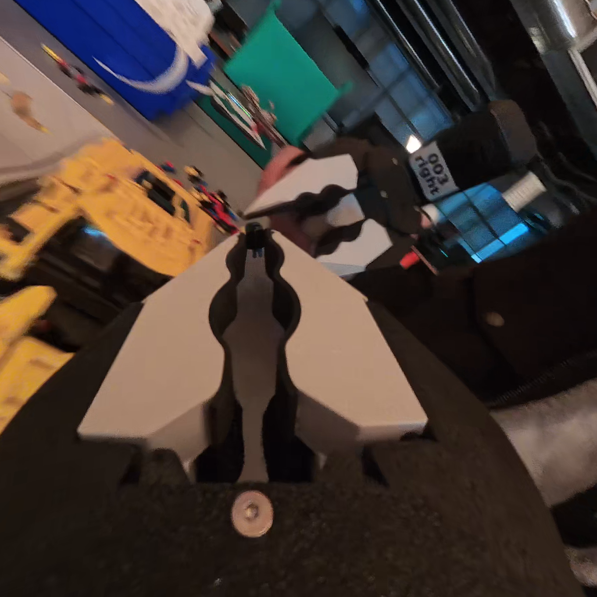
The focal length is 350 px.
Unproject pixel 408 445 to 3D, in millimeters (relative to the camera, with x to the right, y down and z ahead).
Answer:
(19, 25, 68)

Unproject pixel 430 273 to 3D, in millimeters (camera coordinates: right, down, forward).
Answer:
(162, -34, 464)

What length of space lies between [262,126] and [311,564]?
3.692ft

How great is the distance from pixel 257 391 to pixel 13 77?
0.35 meters

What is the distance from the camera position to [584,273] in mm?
352

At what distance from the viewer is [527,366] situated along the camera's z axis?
34.7 centimetres

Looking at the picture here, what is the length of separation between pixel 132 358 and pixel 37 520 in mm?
32

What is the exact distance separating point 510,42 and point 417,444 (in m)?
6.08

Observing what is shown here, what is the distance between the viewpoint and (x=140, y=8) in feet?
1.19

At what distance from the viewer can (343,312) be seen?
0.311 ft

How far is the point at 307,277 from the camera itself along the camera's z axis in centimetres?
10.6

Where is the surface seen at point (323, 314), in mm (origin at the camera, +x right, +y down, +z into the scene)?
(6, 4, 93)

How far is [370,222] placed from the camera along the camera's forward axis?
0.25m

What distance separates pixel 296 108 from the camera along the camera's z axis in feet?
4.26

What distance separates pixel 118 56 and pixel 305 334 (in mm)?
493

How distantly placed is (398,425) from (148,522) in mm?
45

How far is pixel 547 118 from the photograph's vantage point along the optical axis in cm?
486.8

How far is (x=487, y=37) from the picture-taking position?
4.68 m
